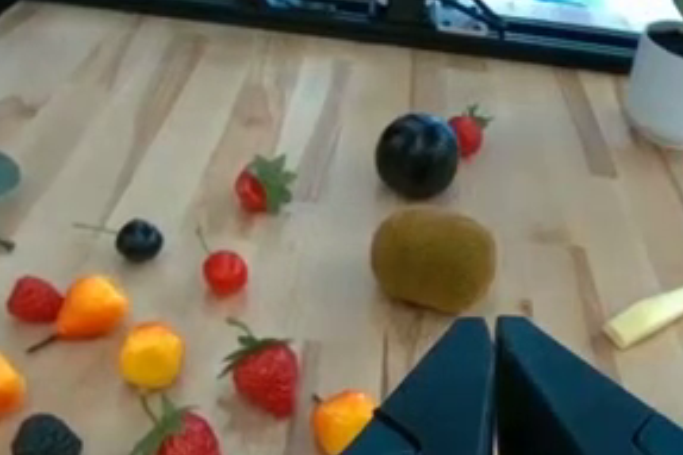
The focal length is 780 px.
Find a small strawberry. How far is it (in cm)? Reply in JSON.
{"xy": [260, 363], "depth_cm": 36.7}
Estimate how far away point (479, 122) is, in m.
0.60
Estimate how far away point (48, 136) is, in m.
0.54
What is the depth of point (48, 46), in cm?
65.3
